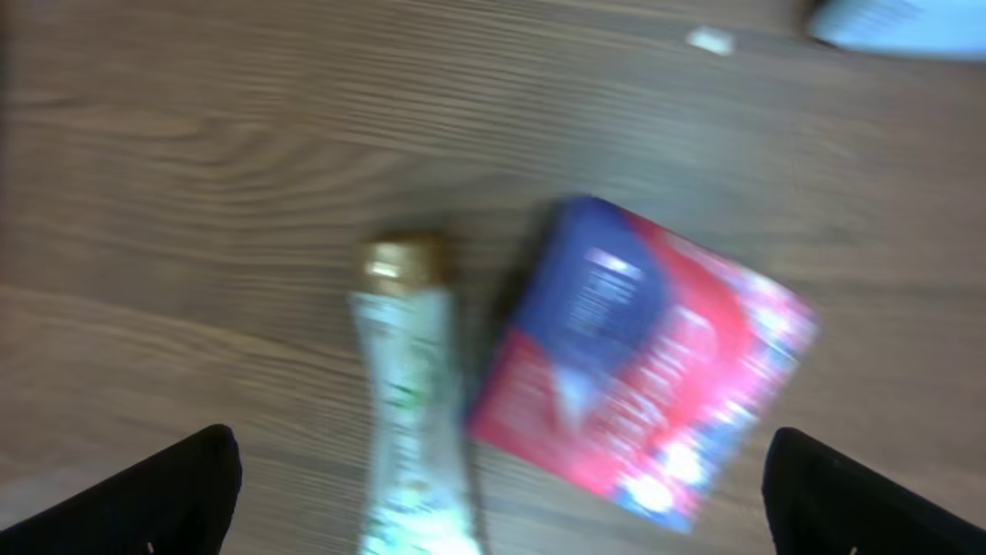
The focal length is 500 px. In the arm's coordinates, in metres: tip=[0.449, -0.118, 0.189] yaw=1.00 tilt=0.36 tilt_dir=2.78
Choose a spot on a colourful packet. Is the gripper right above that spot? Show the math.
Colourful packet: at (655, 341)
Going straight down, the gripper lands at: (515, 320)
Gap right in the picture: about 0.064 m
Gap up in the picture: about -0.007 m
Picture right, in the arm's axes = (cos(yaw), sin(yaw)) = (cos(1.00), sin(1.00)) = (0.540, 0.841)
Picture up, in the arm's axes = (-sin(yaw), cos(yaw)) = (-0.841, 0.540)
Move = gap right * picture right + gap up * picture up = 0.064 * (0.540, 0.841) + (-0.007) * (-0.841, 0.540) = (0.040, 0.050) m
Goal = tip + move = (0.449, -0.118) + (0.040, 0.050) = (0.489, -0.068) m
Length of the move = sqrt(0.040^2 + 0.050^2) = 0.064 m
Lined up (within 0.02 m)? 0.064 >= 0.02, so no
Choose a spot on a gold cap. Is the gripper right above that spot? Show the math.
Gold cap: at (402, 267)
Going straight down, the gripper lands at: (515, 320)
Gap right in the picture: about -0.054 m
Gap up in the picture: about 0.023 m
Picture right, in the arm's axes = (cos(yaw), sin(yaw)) = (cos(1.00), sin(1.00)) = (0.540, 0.841)
Picture up, in the arm's axes = (-sin(yaw), cos(yaw)) = (-0.841, 0.540)
Move = gap right * picture right + gap up * picture up = -0.054 * (0.540, 0.841) + 0.023 * (-0.841, 0.540) = (-0.049, -0.033) m
Goal = tip + move = (0.449, -0.118) + (-0.049, -0.033) = (0.400, -0.151) m
Length of the move = sqrt((-0.049)^2 + (-0.033)^2) = 0.059 m
Lined up (within 0.02 m)? 0.059 >= 0.02, so no
